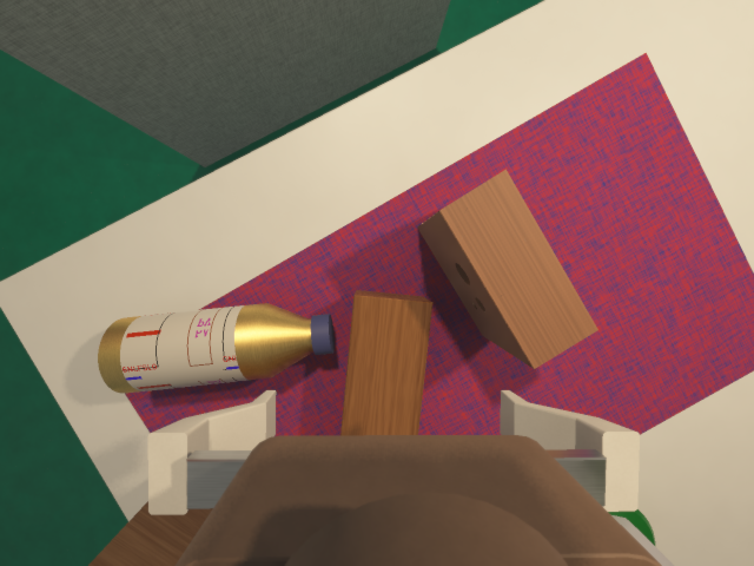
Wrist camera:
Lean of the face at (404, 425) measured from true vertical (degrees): 90 deg
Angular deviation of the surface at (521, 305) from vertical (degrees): 90 deg
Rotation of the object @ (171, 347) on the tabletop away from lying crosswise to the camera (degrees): 6 deg
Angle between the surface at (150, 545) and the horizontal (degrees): 90 deg
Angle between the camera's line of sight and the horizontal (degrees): 86 deg
